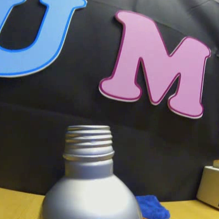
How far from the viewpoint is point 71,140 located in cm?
7.9

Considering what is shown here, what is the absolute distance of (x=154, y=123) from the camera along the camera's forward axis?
39.4 cm

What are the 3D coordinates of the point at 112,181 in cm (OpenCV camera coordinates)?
(0.2, 3.8, 7.6)

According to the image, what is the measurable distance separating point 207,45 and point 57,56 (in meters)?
0.436

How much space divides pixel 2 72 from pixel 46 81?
95mm

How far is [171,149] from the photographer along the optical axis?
16.19 inches

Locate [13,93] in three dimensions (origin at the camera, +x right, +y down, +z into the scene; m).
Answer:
(-0.185, -0.041, 0.308)

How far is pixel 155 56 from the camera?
0.387 m

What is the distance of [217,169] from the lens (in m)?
0.415

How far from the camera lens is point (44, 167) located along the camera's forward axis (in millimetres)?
329

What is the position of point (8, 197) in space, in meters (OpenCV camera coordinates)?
(-0.206, 0.199, 0.275)

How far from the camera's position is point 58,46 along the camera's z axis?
332 millimetres

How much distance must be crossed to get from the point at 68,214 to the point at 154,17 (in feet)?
1.602

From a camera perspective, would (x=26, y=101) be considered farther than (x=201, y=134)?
No

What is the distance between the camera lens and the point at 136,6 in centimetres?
38.3

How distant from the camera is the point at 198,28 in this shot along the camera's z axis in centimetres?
45.1

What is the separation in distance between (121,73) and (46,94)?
159mm

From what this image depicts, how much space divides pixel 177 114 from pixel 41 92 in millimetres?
315

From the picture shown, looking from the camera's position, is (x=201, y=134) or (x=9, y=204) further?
(x=201, y=134)

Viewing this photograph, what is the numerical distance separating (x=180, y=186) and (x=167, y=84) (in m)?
0.315
